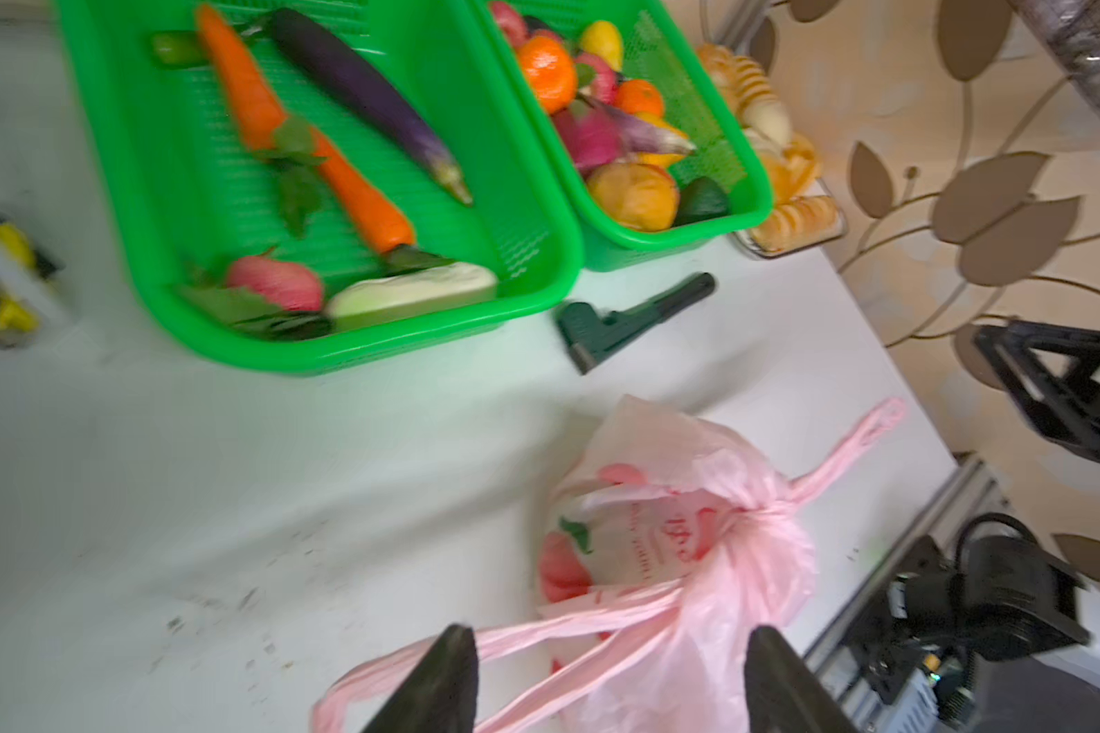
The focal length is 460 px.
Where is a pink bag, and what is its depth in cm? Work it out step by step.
Pixel: (677, 551)
Endpoints: (552, 516), (785, 624)
Span in the image = sqrt((785 - 552)**2 + (624 - 516)**2) = 257 px
Actual span ~ 15.6 cm
Depth = focal length * actual span / span in the image = 460 * 15.6 / 257 = 27.9 cm
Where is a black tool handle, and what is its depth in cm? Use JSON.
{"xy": [700, 286], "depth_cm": 53.5}
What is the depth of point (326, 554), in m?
0.302
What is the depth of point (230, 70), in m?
0.351
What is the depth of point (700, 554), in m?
0.263
